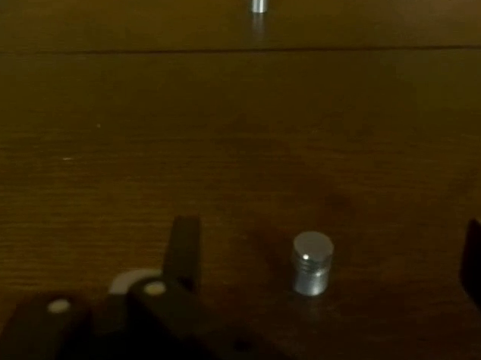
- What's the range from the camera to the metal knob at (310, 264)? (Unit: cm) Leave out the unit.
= 16.5
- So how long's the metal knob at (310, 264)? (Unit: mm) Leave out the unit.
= 20
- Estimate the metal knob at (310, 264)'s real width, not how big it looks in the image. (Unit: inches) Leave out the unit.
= 0.4
